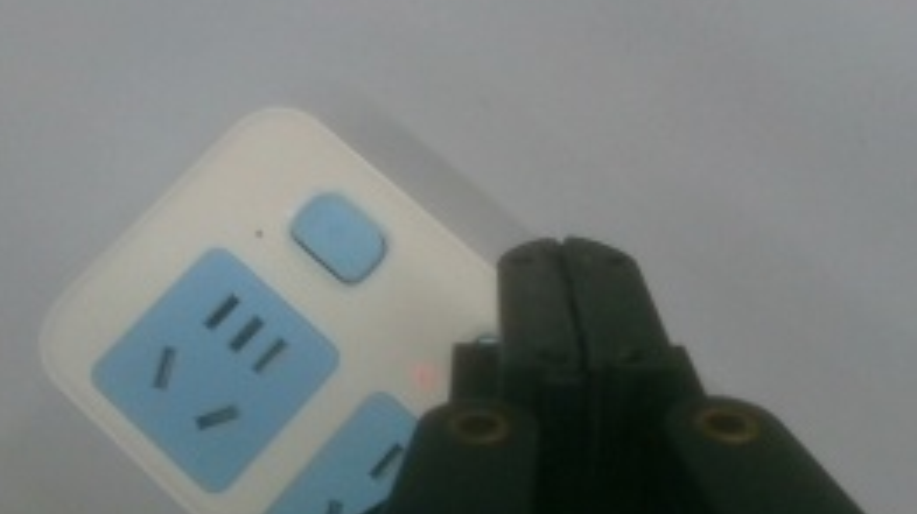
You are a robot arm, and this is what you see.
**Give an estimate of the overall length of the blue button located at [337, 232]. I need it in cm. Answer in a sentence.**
The longest visible dimension of the blue button located at [337, 232] is 1.8 cm.

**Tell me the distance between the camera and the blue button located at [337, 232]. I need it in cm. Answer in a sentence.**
Relative to the camera, the blue button located at [337, 232] sits at a depth of 14.8 cm.

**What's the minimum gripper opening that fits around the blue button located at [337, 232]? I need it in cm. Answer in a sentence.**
Edge to edge, the blue button located at [337, 232] spans 1.2 cm.

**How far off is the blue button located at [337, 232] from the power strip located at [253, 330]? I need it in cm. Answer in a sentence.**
The distance separating the power strip located at [253, 330] and the blue button located at [337, 232] is roughly 2.4 cm.

